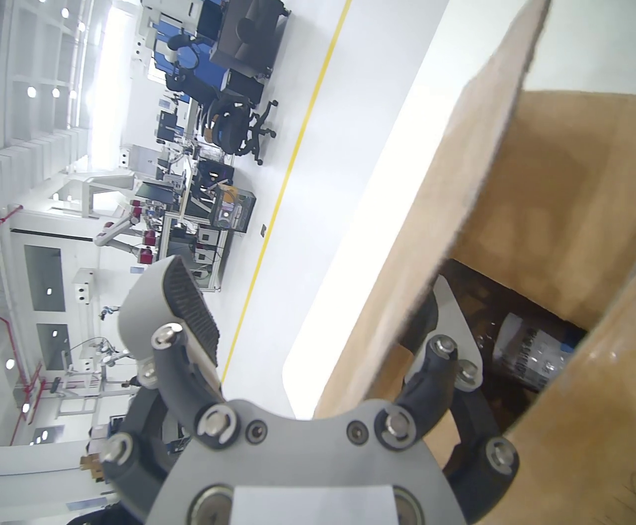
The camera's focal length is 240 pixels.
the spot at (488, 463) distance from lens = 0.2 ft
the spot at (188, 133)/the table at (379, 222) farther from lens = The spot at (188, 133)
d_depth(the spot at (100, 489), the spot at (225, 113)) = 3.2 ft
